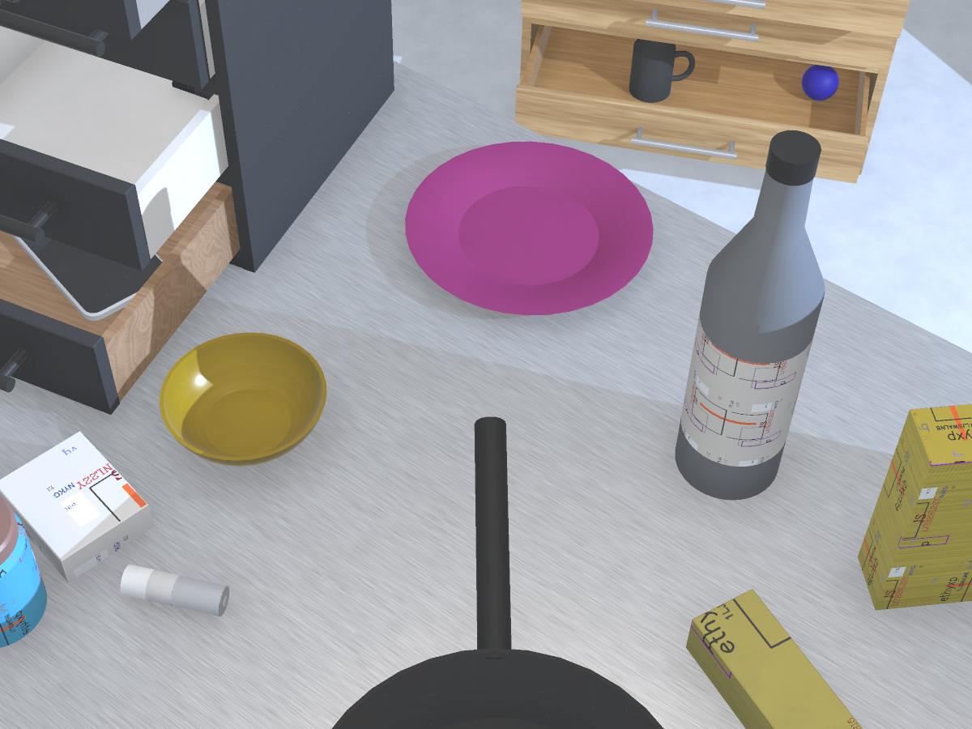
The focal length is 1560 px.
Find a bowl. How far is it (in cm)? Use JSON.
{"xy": [243, 398], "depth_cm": 117.0}
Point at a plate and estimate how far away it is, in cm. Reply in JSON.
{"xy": [529, 228], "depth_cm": 129.4}
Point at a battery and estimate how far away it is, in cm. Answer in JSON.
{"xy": [174, 590], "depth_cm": 104.1}
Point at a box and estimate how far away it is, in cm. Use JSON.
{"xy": [75, 505], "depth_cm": 107.5}
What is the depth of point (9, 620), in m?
1.010
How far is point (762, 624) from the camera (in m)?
1.012
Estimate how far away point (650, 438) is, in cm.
115.7
